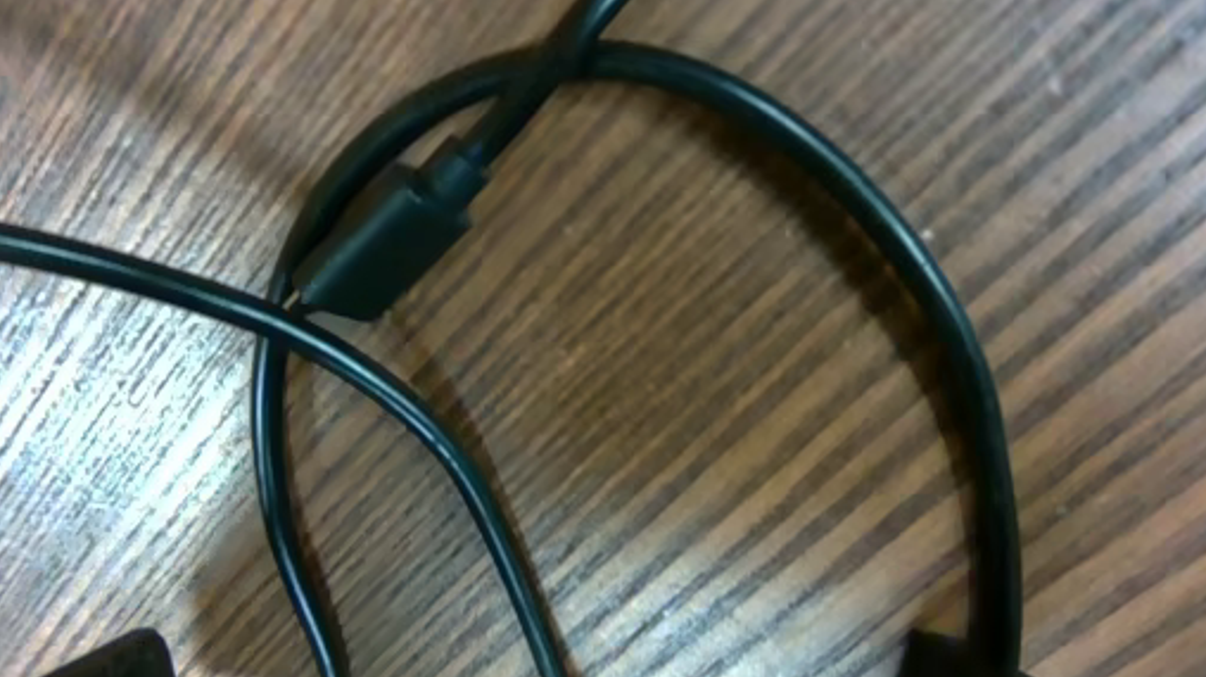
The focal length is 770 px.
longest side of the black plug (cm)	2.2
